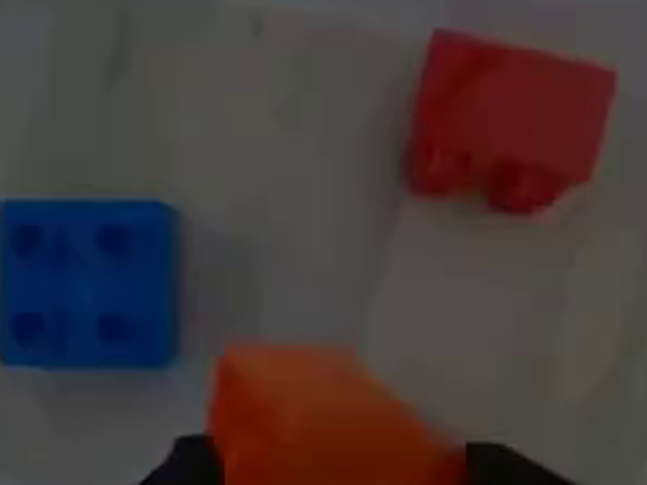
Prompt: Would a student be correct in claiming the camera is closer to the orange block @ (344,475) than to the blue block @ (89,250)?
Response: Yes

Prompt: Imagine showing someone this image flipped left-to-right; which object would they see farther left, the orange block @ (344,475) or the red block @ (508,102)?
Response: The red block

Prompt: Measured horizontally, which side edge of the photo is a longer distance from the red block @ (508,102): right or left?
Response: Left

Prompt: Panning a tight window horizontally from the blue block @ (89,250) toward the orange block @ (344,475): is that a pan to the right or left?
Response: Right

